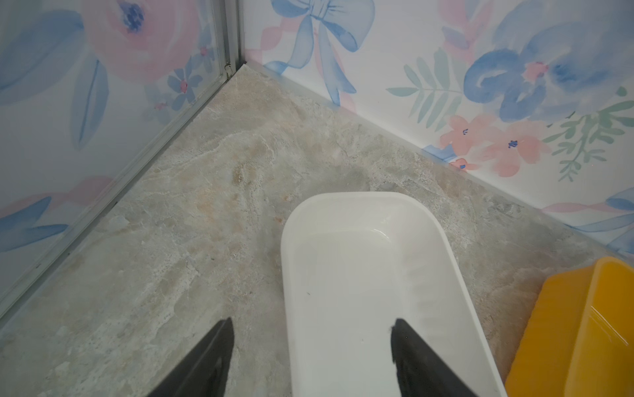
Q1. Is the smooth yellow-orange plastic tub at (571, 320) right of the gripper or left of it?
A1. Right

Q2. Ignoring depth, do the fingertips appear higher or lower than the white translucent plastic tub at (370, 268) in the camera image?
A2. Lower

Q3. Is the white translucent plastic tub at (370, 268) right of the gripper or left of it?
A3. Right

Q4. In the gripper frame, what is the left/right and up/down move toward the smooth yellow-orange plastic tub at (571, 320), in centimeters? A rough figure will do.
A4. 27 centimeters right and 11 centimeters down

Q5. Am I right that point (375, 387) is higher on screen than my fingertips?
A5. No

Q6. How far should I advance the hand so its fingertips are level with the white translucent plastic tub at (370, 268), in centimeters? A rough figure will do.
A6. About 14 centimeters

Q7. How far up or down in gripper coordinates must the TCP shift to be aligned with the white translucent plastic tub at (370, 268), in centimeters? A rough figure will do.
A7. 9 centimeters down

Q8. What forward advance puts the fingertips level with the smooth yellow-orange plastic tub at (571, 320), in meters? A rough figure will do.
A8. About 0.09 meters

